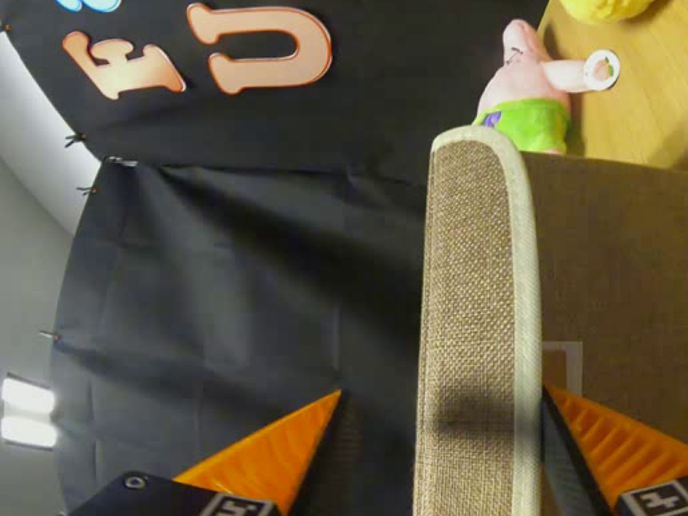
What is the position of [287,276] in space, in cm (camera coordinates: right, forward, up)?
(-14.5, 111.9, -5.4)

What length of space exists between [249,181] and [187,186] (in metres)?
0.208

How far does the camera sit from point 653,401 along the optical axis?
16.1cm

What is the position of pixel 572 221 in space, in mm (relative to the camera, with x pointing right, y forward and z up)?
(110, 191, 19)

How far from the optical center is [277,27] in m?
0.759

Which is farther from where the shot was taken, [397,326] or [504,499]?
[397,326]

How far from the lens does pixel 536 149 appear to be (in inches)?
16.69

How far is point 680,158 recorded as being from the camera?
0.842 ft

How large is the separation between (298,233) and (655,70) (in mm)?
963

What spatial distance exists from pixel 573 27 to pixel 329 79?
1.881ft

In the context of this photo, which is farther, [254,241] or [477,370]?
[254,241]

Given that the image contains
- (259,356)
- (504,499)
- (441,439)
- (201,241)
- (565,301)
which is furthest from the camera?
(201,241)

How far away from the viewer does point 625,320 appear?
0.572 feet

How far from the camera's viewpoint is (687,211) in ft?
0.623

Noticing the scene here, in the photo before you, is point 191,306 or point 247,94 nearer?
point 247,94

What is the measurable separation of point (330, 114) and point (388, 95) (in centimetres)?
16.2

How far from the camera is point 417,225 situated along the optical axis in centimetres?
111.1

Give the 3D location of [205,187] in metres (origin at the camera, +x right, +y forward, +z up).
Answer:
(-0.420, 1.247, 0.225)

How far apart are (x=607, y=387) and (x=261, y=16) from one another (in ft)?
2.894

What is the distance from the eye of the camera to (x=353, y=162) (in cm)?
118.4

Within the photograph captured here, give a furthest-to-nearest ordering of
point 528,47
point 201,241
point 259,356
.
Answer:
point 201,241 > point 259,356 > point 528,47

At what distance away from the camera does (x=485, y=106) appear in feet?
1.540

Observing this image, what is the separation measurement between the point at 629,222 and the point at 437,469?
0.544ft
